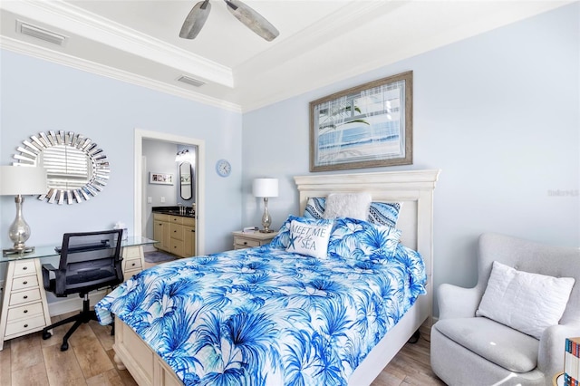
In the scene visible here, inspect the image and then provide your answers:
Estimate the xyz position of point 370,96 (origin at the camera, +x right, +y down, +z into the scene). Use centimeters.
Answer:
(86, -103, 290)

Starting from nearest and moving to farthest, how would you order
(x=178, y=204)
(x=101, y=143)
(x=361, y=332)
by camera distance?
(x=361, y=332), (x=101, y=143), (x=178, y=204)

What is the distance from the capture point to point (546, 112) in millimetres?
1972

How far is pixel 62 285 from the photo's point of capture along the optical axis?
2.19 meters

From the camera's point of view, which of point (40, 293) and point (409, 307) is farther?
point (40, 293)

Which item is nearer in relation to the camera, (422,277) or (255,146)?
(422,277)

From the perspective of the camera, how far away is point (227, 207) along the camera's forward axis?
14.2 feet

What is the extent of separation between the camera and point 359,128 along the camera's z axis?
2992mm

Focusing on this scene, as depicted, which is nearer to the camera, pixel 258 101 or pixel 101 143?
pixel 101 143

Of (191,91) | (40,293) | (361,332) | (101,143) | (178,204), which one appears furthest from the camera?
(178,204)

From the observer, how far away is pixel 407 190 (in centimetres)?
258

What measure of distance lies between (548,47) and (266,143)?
309 cm

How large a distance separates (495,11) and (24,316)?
15.1 ft

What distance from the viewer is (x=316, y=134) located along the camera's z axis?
3430 millimetres

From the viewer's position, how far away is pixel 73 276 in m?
2.28

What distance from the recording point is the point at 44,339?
2.34 m

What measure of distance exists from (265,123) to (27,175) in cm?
274

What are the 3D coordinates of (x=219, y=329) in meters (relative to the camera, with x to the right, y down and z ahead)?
(-0.30, 0.58, 1.16)

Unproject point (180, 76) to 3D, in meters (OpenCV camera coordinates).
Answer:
(-1.33, -1.42, 3.31)

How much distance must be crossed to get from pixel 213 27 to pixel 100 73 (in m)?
1.50

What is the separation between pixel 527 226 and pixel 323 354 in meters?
1.91

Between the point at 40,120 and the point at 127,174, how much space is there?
3.02 feet

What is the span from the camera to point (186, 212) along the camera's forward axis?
5.46 meters
